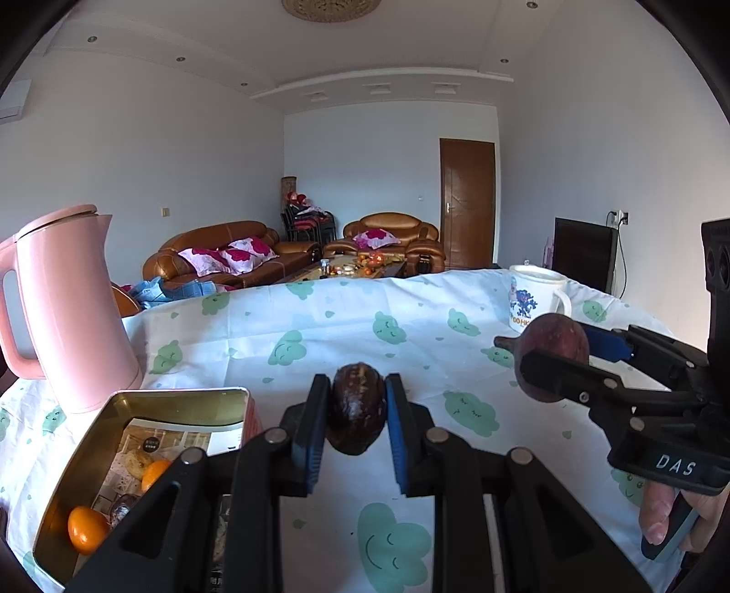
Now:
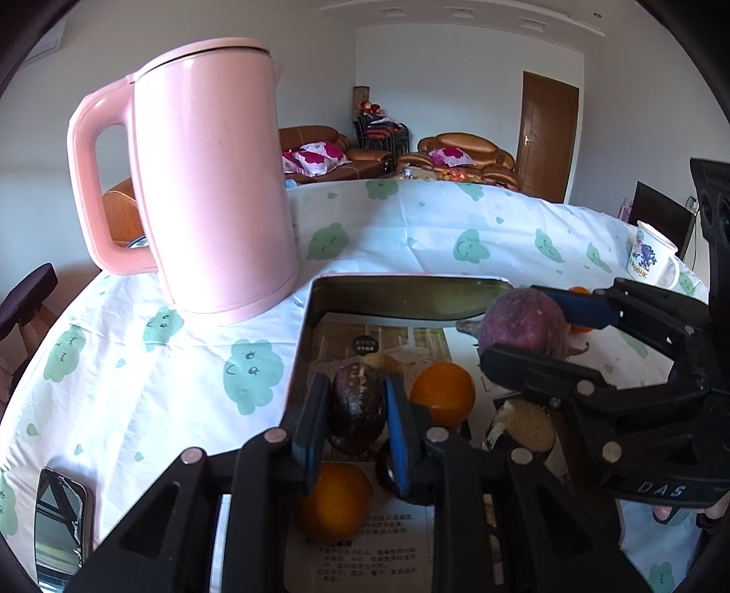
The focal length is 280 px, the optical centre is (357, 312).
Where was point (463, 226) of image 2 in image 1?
[286, 328]
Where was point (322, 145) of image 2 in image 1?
[249, 241]
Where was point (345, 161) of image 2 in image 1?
[272, 256]
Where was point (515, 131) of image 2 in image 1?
[437, 200]
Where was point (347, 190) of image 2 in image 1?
[187, 309]
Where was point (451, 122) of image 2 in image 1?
[375, 203]
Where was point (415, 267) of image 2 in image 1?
[220, 377]
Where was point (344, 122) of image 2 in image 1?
[274, 214]
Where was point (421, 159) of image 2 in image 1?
[346, 246]
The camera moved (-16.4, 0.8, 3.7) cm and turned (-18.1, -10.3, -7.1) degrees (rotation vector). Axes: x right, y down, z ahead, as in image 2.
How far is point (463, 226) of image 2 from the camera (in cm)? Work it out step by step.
Same point in image 1: (286, 328)
Lens distortion: too large to triangulate
Depth ~ 33.7 cm
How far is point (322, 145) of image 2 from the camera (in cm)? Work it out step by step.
Same point in image 1: (249, 241)
Lens distortion: too large to triangulate
Depth ~ 261.2 cm
